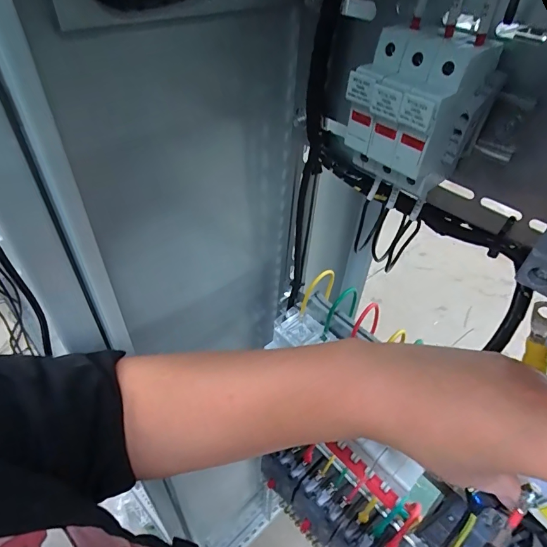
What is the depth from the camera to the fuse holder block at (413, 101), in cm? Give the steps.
Opposite edges: (423, 28), (423, 199)
True size across the view ≈ 9.9 cm
Size in pixels = 199 - 28 = 171 px
Focal length ≈ 380 px
Distance from the camera = focal length * true size / size in pixels = 380 * 9.9 / 171 = 22.0 cm
